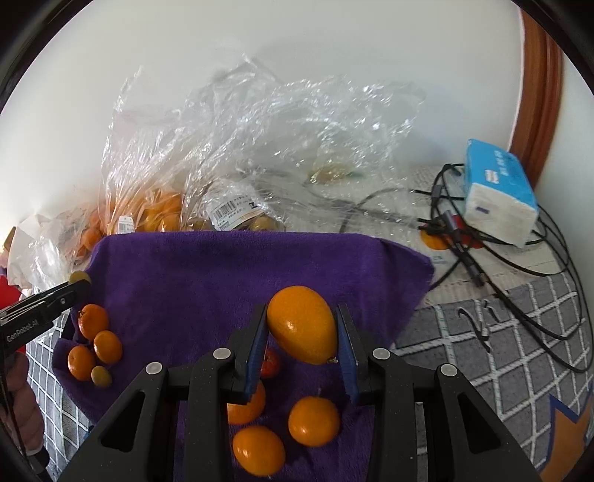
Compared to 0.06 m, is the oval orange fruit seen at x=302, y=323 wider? no
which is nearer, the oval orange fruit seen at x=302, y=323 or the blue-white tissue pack the oval orange fruit
